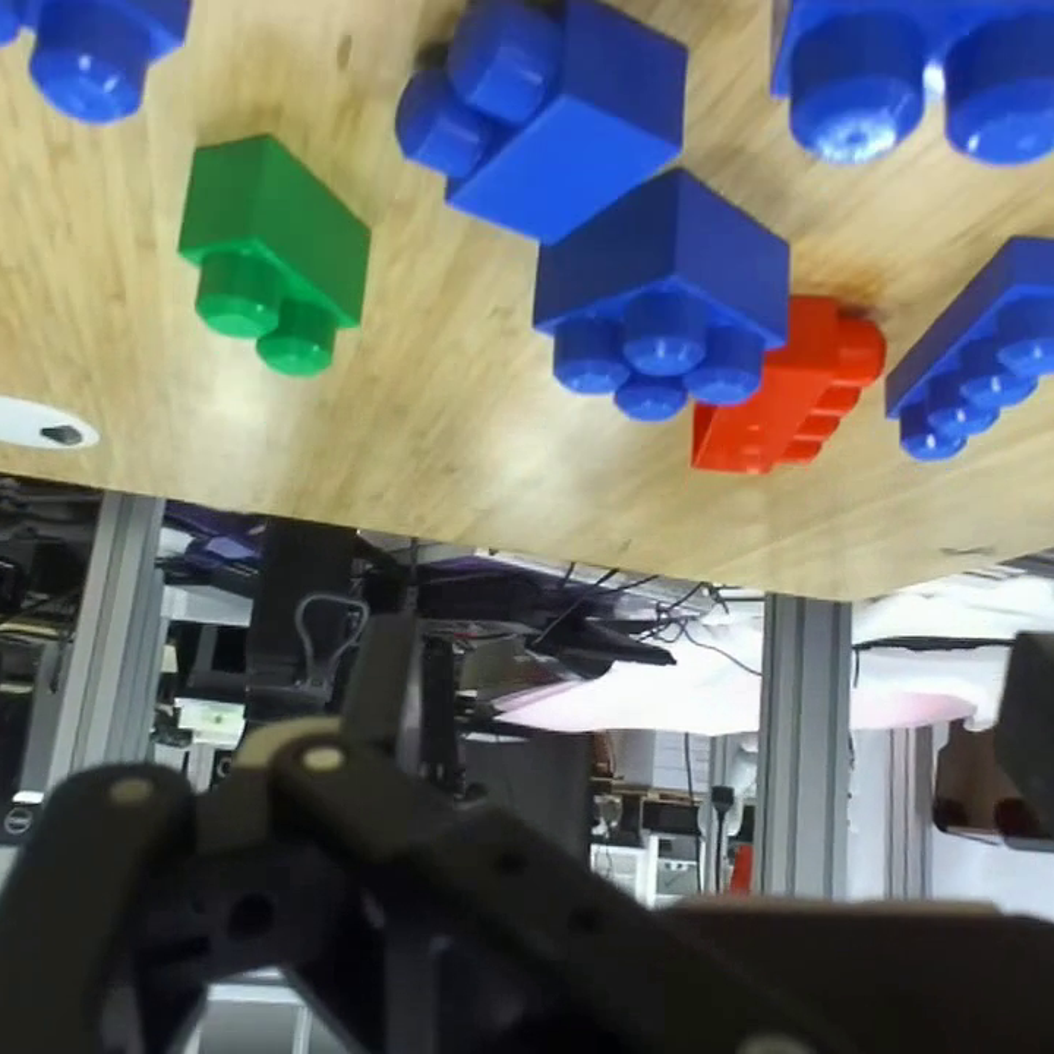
Q1. would the small green brick seen at 273,239 be more than 4.4 centimeters across
Options: No | Yes
A1. Yes

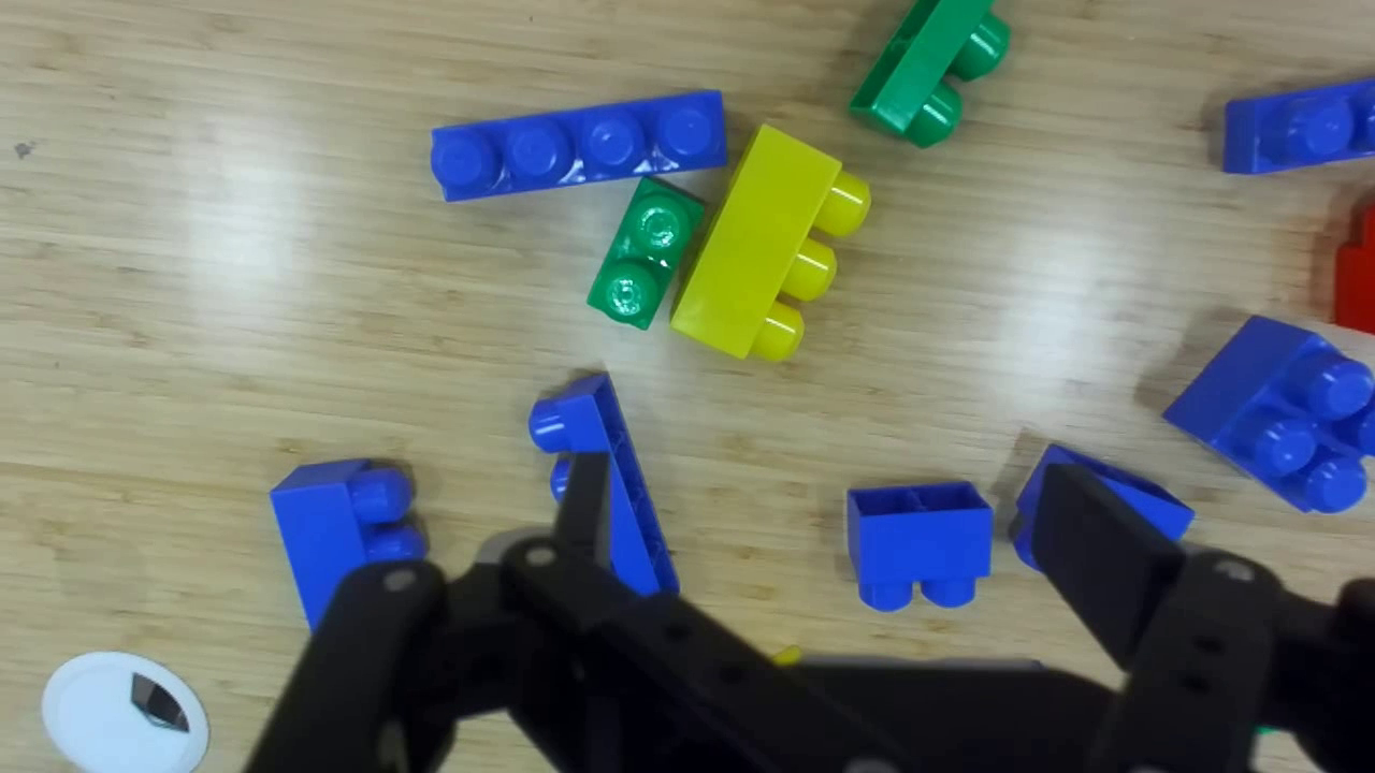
Q2. would the small blue block seen at 656,135 be more than 2 centimeters across
Options: Yes | No
A2. Yes

